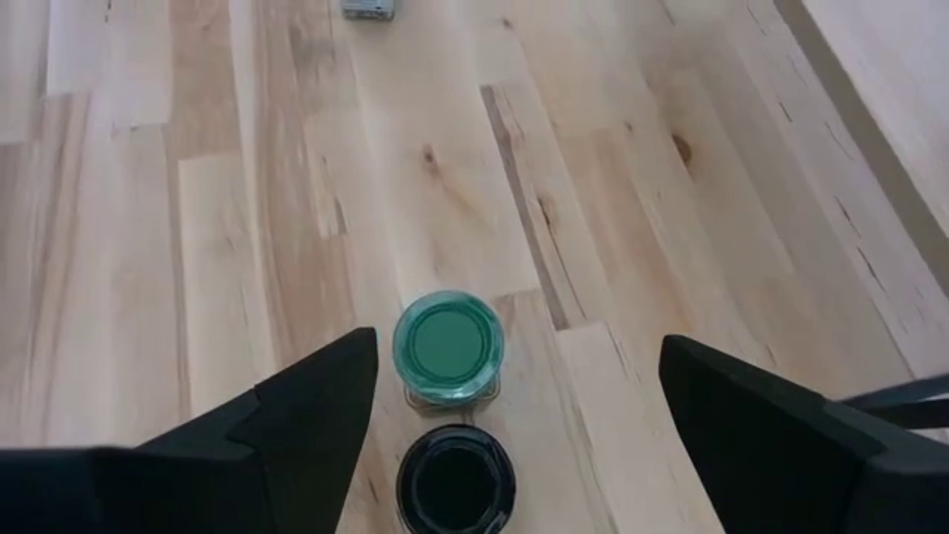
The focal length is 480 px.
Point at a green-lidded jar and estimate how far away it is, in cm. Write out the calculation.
Pixel: (450, 334)
Opposite edges: (448, 291), (448, 405)
Apparent size = 405 − 291 = 114 px
Actual size ≈ 4.5 cm
Depth = focal length × actual size / apparent size = 480 × 4.5 / 114 = 18.9 cm
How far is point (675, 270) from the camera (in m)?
0.325
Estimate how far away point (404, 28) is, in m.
0.386
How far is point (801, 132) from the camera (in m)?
0.370
